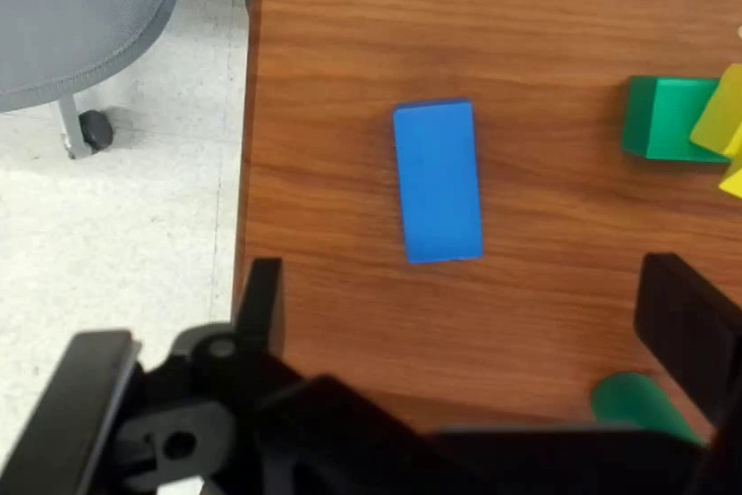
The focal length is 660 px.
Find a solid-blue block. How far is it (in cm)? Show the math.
Location: (430, 122)
Endpoints: (431, 102), (444, 260)
Apparent span = sqrt((444 - 431)**2 + (260 - 102)**2) = 159 px
Physical span ~ 6.1 cm
Distance from the camera = focal length * physical span / apparent span = 660 * 6.1 / 159 = 25.3 cm
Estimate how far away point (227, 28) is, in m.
1.06
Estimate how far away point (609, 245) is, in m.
0.28
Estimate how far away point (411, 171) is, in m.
0.25
